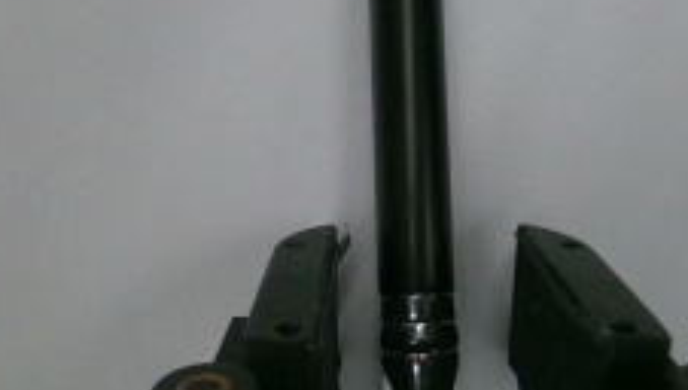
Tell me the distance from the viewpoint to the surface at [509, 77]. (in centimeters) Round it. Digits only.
11

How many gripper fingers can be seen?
Two fingers

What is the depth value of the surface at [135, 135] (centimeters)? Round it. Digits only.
11

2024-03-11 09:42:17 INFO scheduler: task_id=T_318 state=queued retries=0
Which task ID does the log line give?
T_318

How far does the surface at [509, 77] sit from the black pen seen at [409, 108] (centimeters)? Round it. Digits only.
3

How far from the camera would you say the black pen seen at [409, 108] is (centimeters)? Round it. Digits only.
9

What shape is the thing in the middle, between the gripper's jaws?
It is long, straight and cylindrical, with ringed bands and a taper towards its lower end.

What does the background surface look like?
It is a plain, pale grey surface.

